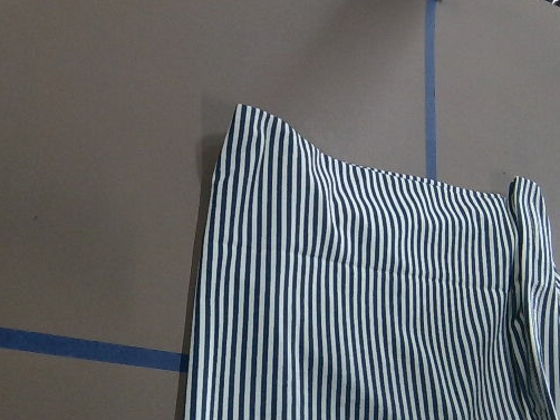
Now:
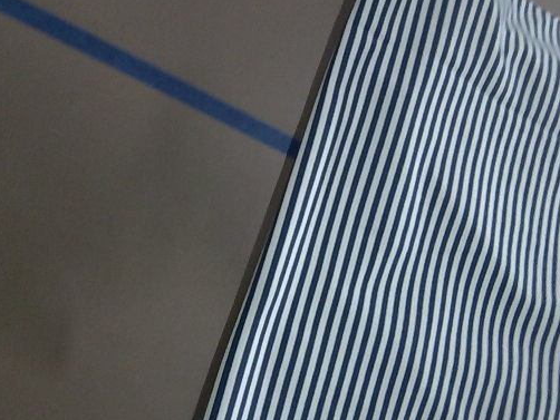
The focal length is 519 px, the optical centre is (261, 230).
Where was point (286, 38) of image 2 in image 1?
[156, 269]
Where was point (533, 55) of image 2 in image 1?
[361, 214]
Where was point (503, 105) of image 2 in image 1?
[347, 265]
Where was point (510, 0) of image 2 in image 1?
[332, 172]
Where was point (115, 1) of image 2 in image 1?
[1, 290]
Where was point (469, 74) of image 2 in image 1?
[312, 251]
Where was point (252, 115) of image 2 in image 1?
[142, 346]
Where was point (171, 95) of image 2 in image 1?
[67, 355]
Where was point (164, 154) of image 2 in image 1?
[73, 408]
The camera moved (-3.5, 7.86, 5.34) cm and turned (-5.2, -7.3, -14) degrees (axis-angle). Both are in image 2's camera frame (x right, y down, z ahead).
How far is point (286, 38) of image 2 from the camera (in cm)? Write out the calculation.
Match in image 1: (156, 269)
Lens distortion: small
With the camera's turn undone = (156, 269) rotated by (5.2, 7.3, 14) degrees = (222, 204)
Disparity in y = 204 - 38 = 166 px
Pixels from centre = 204 - 230 = -26 px
Depth = (focal length · move down - pixels from centre · move ahead) / disparity = (519 · 7.86 - (-26) · 5.34) / 166 = (4079.34 - (-138.84)) / 166 = 4218.18 / 166 = 25.4 cm
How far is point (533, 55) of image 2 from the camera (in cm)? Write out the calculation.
Match in image 1: (361, 214)
Lens distortion: small
With the camera's turn undone = (361, 214) rotated by (5.2, 7.3, 14) degrees = (439, 200)
Disparity in y = 200 - 55 = 145 px
Pixels from centre = 200 - 230 = -30 px
Depth = (focal length · move down - pixels from centre · move ahead) / disparity = (519 · 7.86 - (-30) · 5.34) / 145 = (4079.34 - (-160.2)) / 145 = 4239.54 / 145 = 29.2 cm
